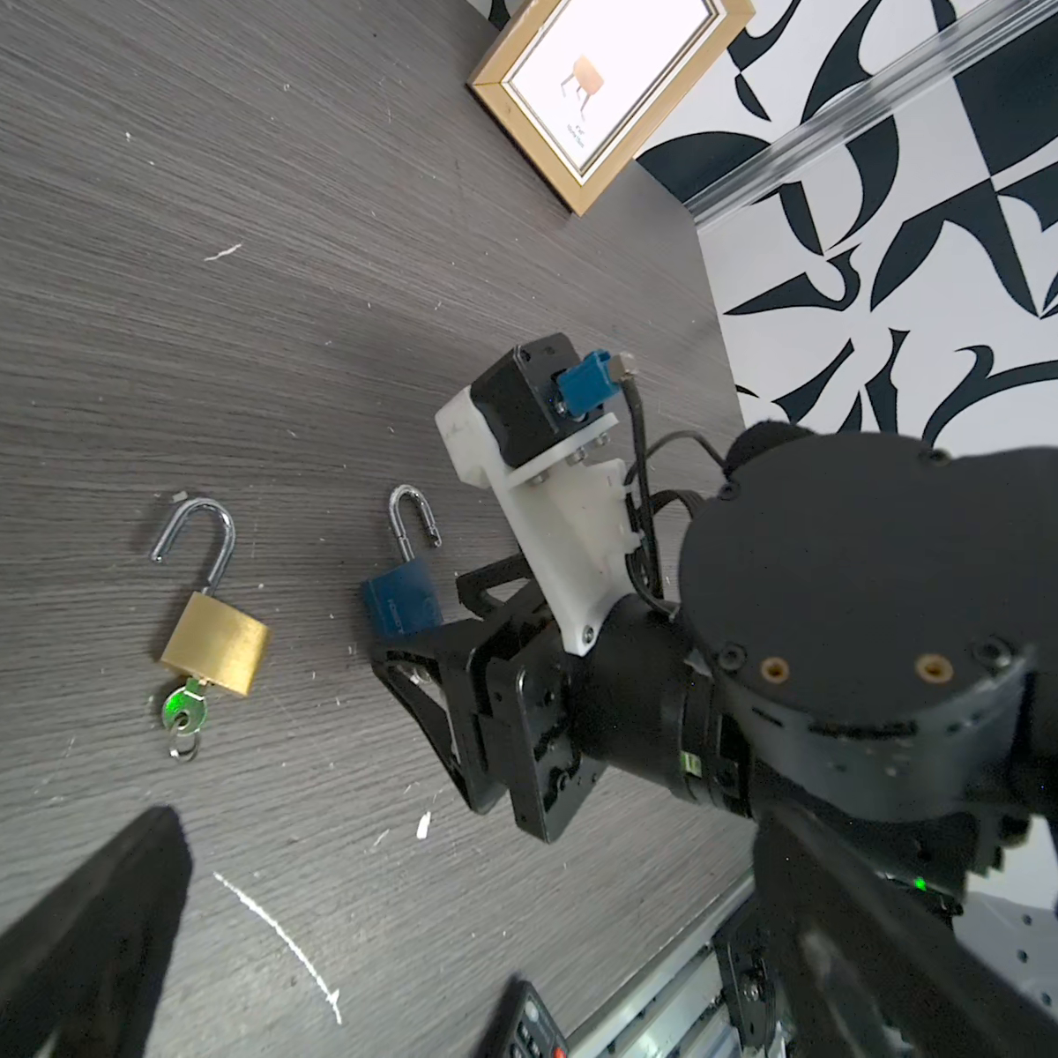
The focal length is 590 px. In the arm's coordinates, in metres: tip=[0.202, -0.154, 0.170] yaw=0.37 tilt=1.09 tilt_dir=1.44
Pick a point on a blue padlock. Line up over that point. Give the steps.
Blue padlock: pixel (400, 597)
Going straight down, the gripper lands at: (137, 819)
Error right in the image ≈ 0.095 m
Error up in the image ≈ 0.088 m
Image right, in the arm's axes = (cos(yaw), sin(yaw)) = (cos(0.37), sin(0.37)) = (0.932, 0.362)
Image up, in the arm's axes = (-sin(yaw), cos(yaw)) = (-0.362, 0.932)
Move = error right * image right + error up * image up = 0.095 * (0.932, 0.362) + 0.088 * (-0.362, 0.932) = (0.057, 0.116) m
New position = tip + move = (0.202, -0.154) + (0.057, 0.116) = (0.259, -0.038) m
Distance to move = sqrt(0.057^2 + 0.116^2) = 0.129 m
Lined up before moving (within 0.02 m)? 0.129 >= 0.02, so no
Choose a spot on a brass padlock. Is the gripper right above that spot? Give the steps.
Brass padlock: pixel (218, 644)
Going straight down, the gripper lands at: (137, 819)
Error right in the image ≈ 0.014 m
Error up in the image ≈ 0.056 m
Image right, in the arm's axes = (cos(yaw), sin(yaw)) = (cos(0.37), sin(0.37)) = (0.932, 0.362)
Image up, in the arm's axes = (-sin(yaw), cos(yaw)) = (-0.362, 0.932)
Move = error right * image right + error up * image up = 0.014 * (0.932, 0.362) + 0.056 * (-0.362, 0.932) = (-0.007, 0.057) m
New position = tip + move = (0.202, -0.154) + (-0.007, 0.057) = (0.195, -0.097) m
Distance to move = sqrt((-0.007)^2 + 0.057^2) = 0.057 m
Lined up (within 0.02 m)? 0.057 >= 0.02, so no
